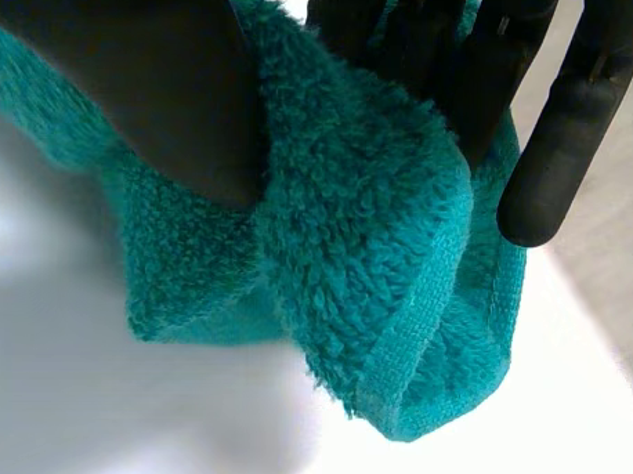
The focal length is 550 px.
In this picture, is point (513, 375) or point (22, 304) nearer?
point (22, 304)

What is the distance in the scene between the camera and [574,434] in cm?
37.7

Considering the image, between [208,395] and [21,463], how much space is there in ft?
0.195

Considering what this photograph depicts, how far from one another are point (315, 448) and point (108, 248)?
10.6 centimetres

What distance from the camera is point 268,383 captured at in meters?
0.211

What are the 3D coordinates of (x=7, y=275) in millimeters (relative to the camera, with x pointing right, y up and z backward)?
(-91, -11, -168)

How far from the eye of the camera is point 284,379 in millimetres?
217

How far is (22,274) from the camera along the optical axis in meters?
0.171

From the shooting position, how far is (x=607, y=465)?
391mm

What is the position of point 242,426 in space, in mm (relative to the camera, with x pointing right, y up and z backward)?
(-25, -66, -193)

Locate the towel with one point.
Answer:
(366,249)

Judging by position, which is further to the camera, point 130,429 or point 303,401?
point 303,401

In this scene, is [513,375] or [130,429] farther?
[513,375]

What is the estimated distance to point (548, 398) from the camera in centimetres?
38.0

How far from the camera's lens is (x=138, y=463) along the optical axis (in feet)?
0.535

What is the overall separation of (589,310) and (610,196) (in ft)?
0.421

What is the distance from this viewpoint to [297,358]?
8.96 inches

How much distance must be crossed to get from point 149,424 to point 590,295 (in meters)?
0.544
